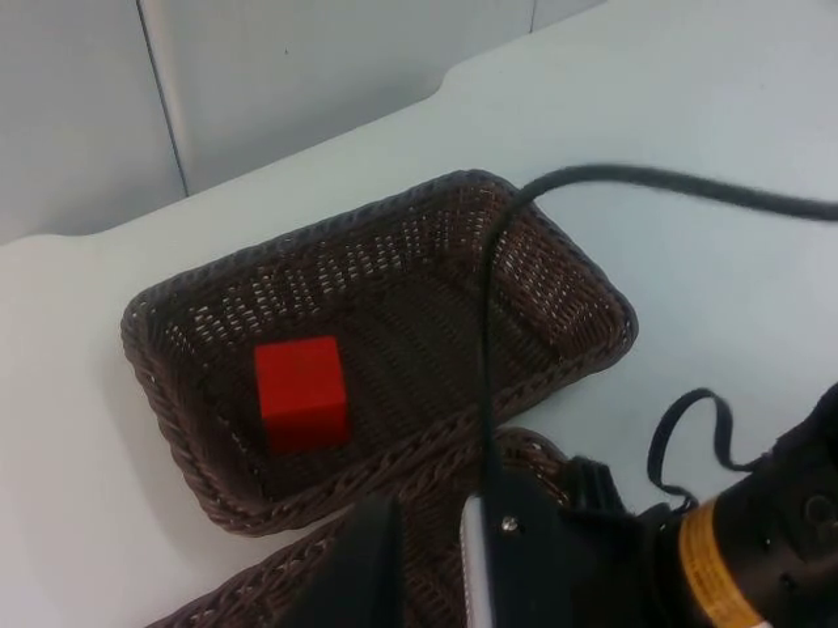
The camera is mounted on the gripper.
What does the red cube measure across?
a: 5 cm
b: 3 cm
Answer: a
